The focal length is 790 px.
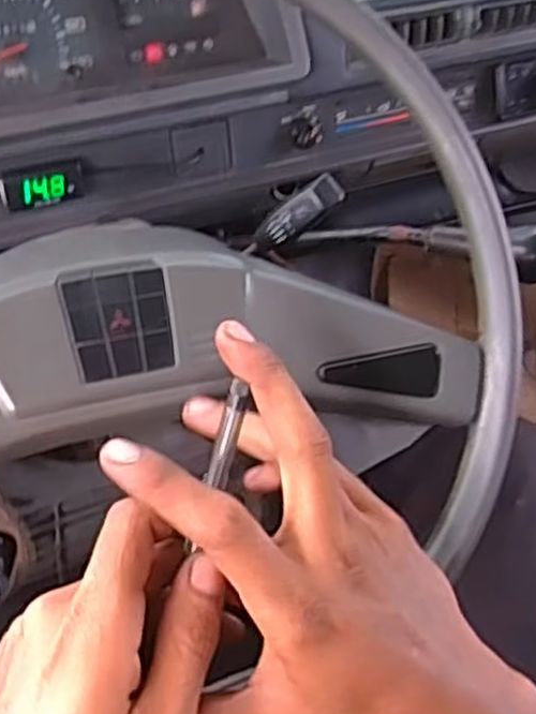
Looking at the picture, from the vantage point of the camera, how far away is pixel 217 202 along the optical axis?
26.29 inches

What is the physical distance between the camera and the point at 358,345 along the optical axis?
395mm

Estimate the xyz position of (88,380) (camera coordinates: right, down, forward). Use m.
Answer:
(-0.083, 0.010, 0.361)

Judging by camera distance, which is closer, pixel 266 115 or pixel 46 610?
pixel 46 610

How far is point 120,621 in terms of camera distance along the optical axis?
284 millimetres

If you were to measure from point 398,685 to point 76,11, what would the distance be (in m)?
0.488

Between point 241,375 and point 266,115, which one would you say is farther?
point 266,115

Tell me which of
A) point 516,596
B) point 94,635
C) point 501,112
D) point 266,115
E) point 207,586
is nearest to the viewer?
point 94,635

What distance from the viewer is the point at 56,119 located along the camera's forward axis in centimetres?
51.0

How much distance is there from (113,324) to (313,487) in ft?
0.409

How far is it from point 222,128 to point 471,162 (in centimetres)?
28.2

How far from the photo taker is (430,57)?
2.012ft

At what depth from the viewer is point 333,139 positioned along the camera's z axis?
0.664m

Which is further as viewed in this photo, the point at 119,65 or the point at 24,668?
the point at 119,65

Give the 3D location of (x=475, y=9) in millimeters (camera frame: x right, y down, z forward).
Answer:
(162, -272, 605)

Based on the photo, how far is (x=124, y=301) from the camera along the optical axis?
0.370 meters

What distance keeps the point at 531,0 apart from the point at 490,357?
36.7cm

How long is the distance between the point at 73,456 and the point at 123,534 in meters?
0.800

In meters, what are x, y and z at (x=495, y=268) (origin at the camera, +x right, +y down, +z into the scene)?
(0.114, -0.045, 0.401)

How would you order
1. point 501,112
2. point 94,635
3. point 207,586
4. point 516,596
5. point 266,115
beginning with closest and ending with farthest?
point 94,635 < point 207,586 < point 516,596 < point 266,115 < point 501,112

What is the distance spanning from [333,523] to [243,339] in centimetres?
8.0

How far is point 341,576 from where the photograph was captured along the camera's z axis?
0.313 metres

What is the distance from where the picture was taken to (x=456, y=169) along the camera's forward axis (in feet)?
1.304
